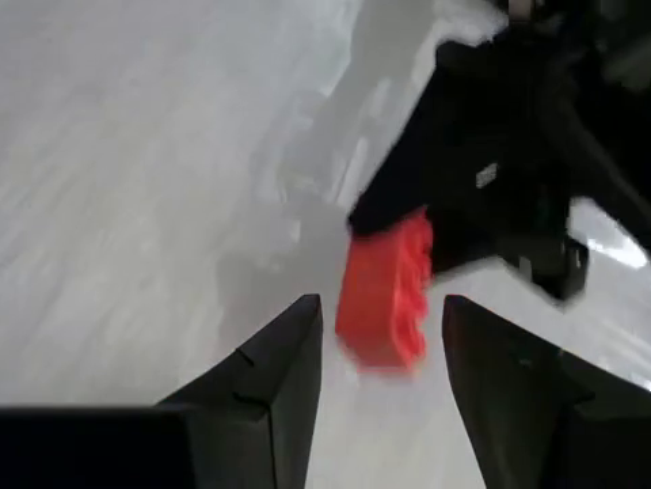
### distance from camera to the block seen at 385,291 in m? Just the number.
0.148

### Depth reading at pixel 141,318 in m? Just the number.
0.228

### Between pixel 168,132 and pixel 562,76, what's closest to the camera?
pixel 562,76

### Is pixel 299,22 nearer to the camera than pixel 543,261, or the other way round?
pixel 543,261

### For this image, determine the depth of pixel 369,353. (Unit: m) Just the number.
0.151

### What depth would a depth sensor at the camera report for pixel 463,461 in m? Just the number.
0.275

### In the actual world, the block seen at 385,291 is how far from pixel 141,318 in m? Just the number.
0.141

